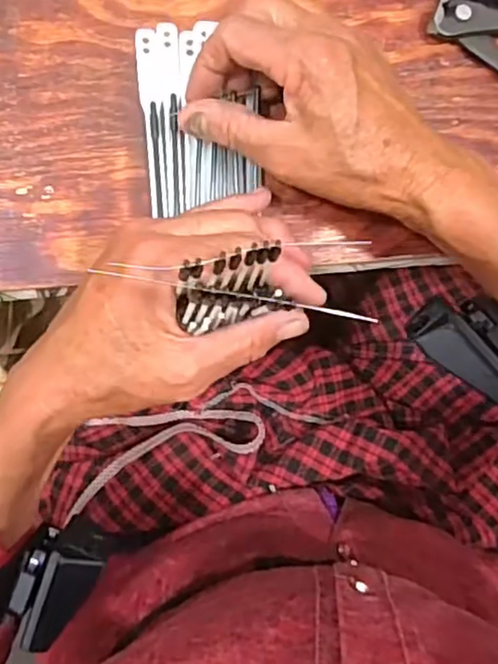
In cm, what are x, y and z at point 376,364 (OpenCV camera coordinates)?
(10.9, 2.5, 56.8)

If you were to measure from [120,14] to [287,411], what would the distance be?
32.1cm

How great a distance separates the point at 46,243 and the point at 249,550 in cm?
24.8

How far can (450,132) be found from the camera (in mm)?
361

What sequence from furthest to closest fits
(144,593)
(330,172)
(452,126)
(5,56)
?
(144,593) > (452,126) > (5,56) > (330,172)

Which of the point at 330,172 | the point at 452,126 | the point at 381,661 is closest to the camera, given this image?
the point at 381,661

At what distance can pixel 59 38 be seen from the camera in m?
0.33

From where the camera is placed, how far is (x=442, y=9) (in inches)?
13.60

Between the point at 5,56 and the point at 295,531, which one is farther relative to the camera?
the point at 295,531

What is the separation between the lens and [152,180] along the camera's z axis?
336 mm

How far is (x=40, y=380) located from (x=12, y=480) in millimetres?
52

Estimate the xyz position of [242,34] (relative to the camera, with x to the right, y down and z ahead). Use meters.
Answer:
(-0.003, -0.144, 0.289)

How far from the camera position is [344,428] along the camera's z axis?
0.51m

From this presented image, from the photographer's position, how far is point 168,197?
0.34 meters

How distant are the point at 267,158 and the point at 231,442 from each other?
245 mm

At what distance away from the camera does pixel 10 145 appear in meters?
0.33

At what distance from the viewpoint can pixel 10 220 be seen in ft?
1.09

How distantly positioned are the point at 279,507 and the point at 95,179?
0.28 m

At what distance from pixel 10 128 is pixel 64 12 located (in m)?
0.07

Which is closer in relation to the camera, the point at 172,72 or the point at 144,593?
the point at 172,72

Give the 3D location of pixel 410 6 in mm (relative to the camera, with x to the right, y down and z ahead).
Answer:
(95, -192, 356)

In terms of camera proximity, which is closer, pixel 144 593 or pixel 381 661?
pixel 381 661

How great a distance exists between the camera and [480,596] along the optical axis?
476 millimetres
